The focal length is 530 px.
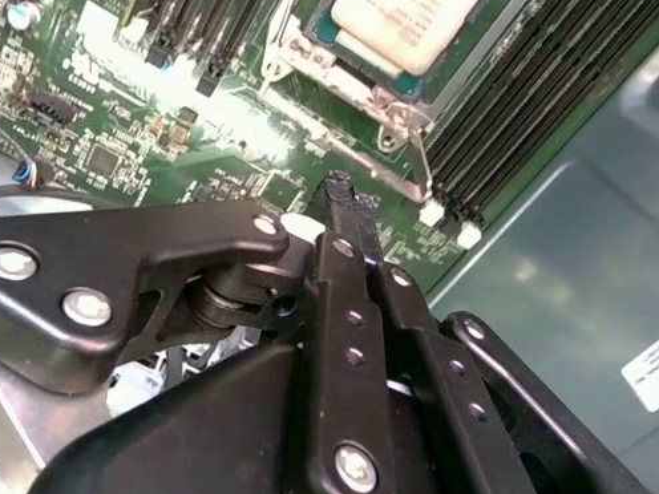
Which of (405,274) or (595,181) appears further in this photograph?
(595,181)

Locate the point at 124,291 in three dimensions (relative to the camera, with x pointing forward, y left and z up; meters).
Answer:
(0.074, 0.030, -0.006)

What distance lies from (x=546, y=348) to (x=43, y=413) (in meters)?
0.161

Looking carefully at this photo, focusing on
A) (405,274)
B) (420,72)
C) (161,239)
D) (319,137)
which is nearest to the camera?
(161,239)

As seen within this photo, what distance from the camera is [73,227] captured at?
8.0 cm

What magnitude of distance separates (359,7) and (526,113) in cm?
8.0

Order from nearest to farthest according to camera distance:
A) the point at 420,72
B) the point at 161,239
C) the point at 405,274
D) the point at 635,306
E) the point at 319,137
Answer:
1. the point at 161,239
2. the point at 405,274
3. the point at 635,306
4. the point at 420,72
5. the point at 319,137

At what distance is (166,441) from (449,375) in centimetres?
5.1

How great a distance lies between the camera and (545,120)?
218 mm

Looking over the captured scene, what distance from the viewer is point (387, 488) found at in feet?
0.204

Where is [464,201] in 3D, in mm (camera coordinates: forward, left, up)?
(233, -58, 20)

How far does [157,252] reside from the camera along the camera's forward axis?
0.086 m

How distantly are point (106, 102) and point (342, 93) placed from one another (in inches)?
3.83

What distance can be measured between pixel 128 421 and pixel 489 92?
19.2 centimetres

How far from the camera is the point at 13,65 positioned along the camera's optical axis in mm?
205

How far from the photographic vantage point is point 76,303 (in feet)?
0.220

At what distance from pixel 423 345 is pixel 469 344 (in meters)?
0.020

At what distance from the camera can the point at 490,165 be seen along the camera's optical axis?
226 mm

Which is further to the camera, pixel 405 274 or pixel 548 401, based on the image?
pixel 405 274

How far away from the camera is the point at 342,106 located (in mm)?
216

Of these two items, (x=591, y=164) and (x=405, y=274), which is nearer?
(x=405, y=274)

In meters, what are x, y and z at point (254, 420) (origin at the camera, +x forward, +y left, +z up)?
(0.070, 0.010, -0.023)

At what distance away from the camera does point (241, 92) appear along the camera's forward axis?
21.2 cm
